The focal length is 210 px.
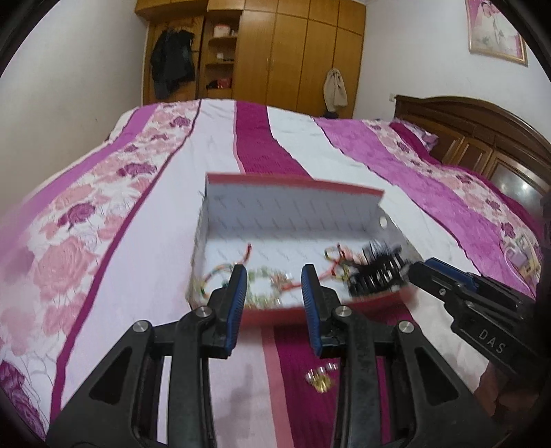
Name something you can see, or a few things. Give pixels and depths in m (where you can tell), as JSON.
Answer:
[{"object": "wooden headboard", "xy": [482, 138]}, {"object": "pale green bead bracelet", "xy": [265, 289]}, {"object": "black hair clip", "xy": [379, 272], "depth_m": 0.209}]

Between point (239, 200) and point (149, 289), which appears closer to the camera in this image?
point (149, 289)

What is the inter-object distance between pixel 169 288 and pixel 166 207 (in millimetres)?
169

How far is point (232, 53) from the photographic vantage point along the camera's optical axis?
7.020ft

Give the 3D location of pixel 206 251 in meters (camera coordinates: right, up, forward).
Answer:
(-0.084, -0.040, 0.259)

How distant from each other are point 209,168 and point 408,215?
484mm

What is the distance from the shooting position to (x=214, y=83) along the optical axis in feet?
7.552

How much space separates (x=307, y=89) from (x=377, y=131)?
1448mm

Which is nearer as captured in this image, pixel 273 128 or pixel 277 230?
pixel 277 230

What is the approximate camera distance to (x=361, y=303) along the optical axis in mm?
177

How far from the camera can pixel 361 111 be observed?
2244mm

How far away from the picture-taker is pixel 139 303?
0.175 metres

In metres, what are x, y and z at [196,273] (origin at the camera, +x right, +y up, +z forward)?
(-0.073, -0.053, 0.193)

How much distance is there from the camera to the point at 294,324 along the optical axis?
18.5 centimetres

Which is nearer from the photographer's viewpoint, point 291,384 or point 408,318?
point 291,384

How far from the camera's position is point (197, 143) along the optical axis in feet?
2.233

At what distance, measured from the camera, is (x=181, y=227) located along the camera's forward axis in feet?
0.950

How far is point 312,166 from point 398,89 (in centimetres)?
188.7
